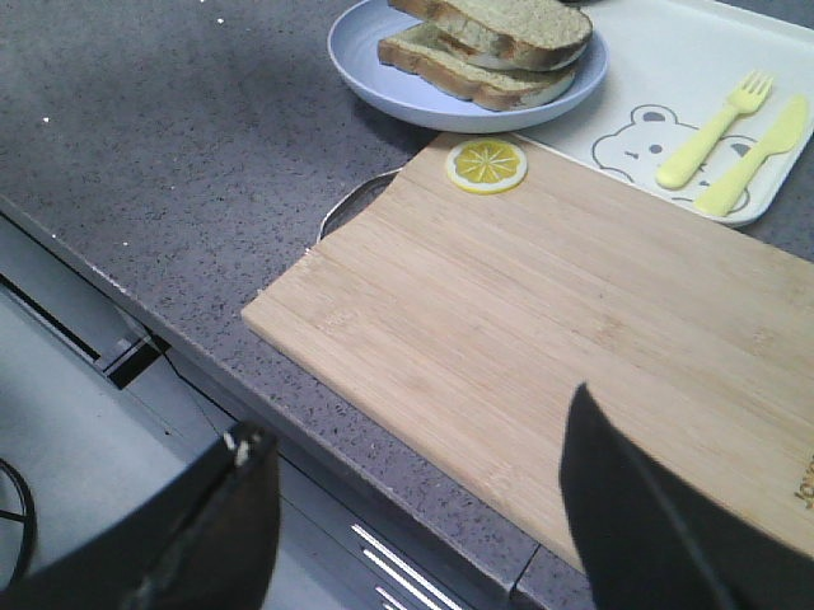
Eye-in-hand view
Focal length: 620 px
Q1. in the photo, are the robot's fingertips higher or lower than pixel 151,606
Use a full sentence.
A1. The robot's fingertips are higher in the photo.

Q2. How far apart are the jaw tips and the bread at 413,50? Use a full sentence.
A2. Measured from the fingertips, the bread at 413,50 is 44.5 cm away.

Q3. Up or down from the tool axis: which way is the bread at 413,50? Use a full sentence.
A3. For pointing at the bread at 413,50, the required vertical shift in the tool frame is up.

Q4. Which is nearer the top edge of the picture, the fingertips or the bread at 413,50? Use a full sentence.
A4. The bread at 413,50 is nearer the top of the picture than the fingertips.

